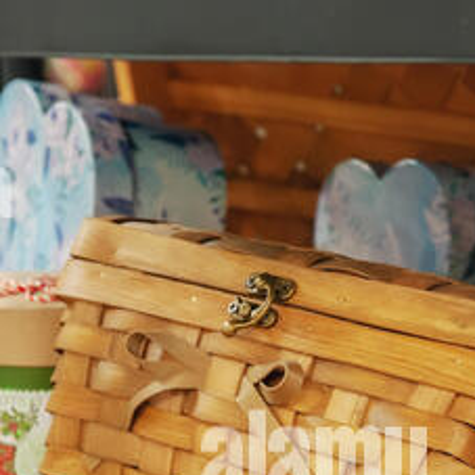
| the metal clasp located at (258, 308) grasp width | 2.7 cm |
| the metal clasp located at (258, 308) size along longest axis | 4.7 cm |
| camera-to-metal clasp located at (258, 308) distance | 117.9 cm |
